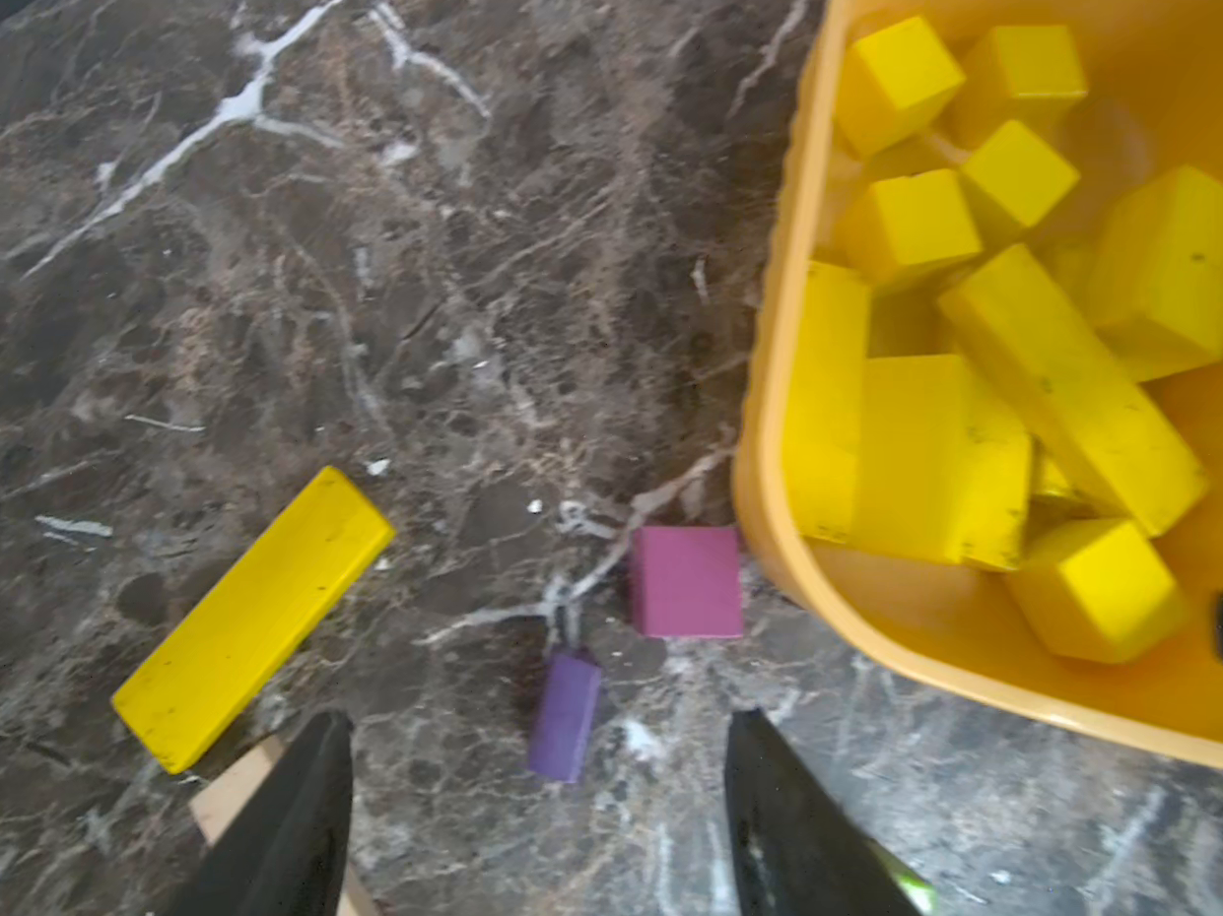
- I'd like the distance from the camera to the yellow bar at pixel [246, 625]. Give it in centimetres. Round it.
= 21
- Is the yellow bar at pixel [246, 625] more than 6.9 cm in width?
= No
